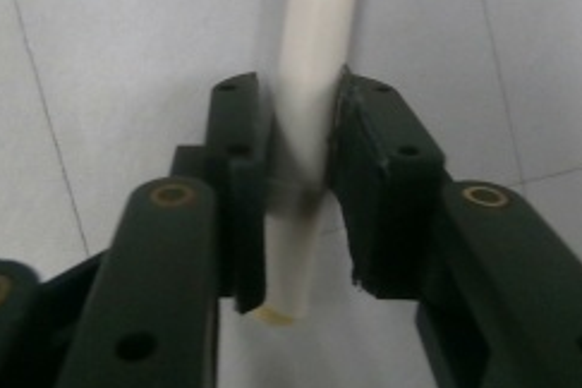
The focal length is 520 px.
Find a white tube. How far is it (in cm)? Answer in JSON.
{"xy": [302, 89], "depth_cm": 9.0}
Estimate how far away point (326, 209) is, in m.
0.099
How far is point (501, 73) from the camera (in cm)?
10.4
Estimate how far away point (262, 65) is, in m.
0.105
